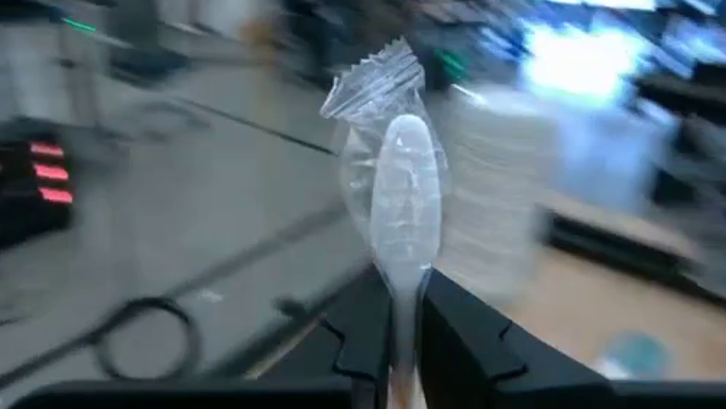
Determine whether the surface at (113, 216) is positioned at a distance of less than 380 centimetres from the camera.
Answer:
Yes.
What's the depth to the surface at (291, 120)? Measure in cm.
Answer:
Roughly 380 centimetres.
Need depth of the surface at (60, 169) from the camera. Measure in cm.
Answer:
Roughly 204 centimetres.
